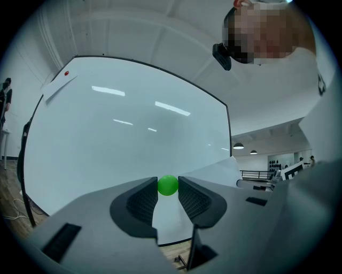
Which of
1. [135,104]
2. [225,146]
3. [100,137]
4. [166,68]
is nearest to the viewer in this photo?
[100,137]

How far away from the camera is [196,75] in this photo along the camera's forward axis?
2.110 m

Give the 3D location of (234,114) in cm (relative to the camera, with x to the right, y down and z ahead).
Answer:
(218.1, -75.7, 231.1)

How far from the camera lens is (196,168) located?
1.086 ft

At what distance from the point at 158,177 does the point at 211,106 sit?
476mm

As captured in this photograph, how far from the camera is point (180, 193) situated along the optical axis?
99 millimetres

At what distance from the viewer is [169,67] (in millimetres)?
1958

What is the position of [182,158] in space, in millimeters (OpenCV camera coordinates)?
(44, 88, 314)

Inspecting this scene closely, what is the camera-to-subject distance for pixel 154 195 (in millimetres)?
93

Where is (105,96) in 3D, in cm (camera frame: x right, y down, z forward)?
(-25.2, -15.8, 24.3)

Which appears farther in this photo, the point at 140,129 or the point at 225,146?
the point at 225,146

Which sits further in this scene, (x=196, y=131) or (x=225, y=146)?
(x=225, y=146)

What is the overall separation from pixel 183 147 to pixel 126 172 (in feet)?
0.754

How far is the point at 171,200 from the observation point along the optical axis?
0.259 metres

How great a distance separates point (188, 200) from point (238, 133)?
2860 mm

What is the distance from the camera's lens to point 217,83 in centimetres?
217.7

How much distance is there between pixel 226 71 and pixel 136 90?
2805 mm

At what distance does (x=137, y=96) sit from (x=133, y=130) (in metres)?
0.142

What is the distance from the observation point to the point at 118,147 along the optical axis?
23.7cm

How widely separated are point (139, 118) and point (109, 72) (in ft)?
0.940

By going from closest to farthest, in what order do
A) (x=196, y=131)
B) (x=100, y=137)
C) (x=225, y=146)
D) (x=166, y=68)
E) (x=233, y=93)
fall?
1. (x=100, y=137)
2. (x=196, y=131)
3. (x=225, y=146)
4. (x=166, y=68)
5. (x=233, y=93)

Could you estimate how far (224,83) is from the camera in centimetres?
208.4

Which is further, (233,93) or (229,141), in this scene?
(233,93)
